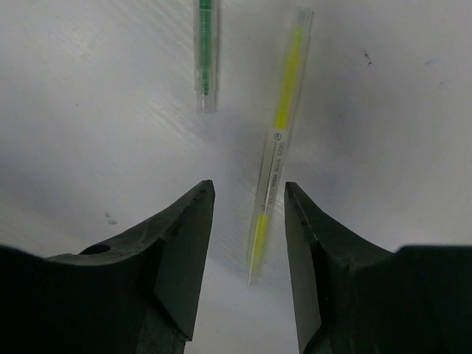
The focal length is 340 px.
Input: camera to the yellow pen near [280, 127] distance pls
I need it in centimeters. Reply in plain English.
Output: The yellow pen near [280, 127] appears at a camera distance of 16.5 cm.
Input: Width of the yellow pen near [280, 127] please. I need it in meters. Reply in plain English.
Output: For the yellow pen near [280, 127], the width is 0.011 m.
